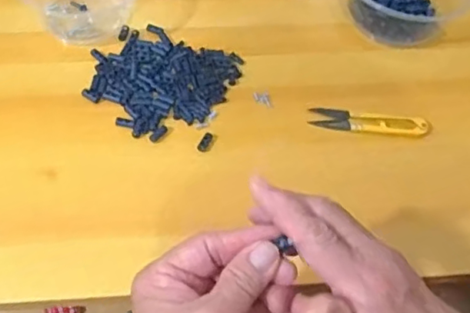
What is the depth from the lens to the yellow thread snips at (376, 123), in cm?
53.0
